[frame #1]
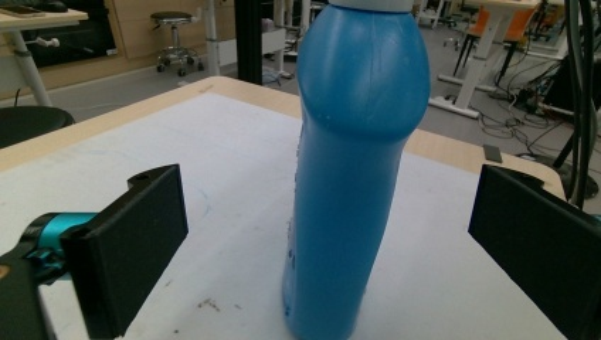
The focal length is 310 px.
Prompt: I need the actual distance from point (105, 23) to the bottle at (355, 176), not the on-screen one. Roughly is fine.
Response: 2.7 meters

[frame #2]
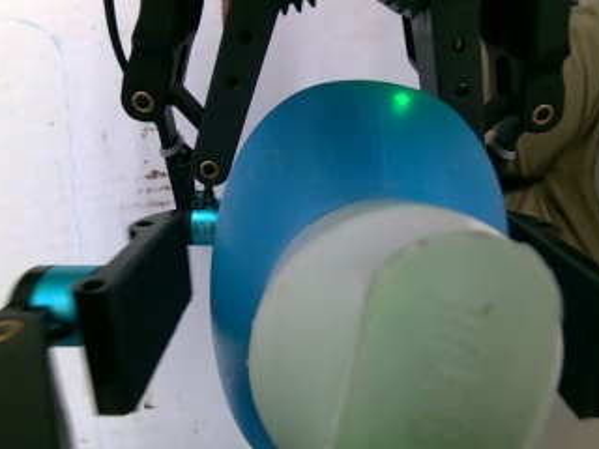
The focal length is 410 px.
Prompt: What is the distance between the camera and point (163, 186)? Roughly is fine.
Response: Close to 0.3 meters.

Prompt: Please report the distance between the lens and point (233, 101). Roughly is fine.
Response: Roughly 0.1 meters from the viewpoint.

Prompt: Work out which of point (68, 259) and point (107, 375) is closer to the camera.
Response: Point (107, 375) is nearer.

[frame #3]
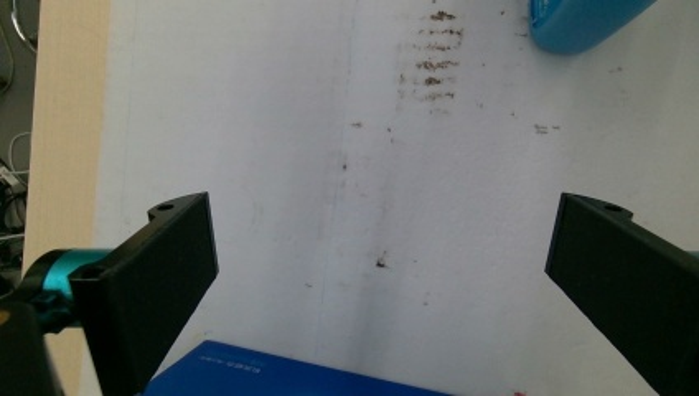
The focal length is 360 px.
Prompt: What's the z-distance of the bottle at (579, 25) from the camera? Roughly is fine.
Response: The depth is 0.2 meters.

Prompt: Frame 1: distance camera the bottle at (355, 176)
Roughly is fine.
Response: It's about 0.1 meters away.

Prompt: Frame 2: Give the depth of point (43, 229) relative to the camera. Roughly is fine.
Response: Roughly 0.3 meters from the viewpoint.

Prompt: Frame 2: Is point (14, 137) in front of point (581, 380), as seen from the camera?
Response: no

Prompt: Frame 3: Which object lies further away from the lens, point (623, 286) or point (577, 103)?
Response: Point (577, 103), by depth.

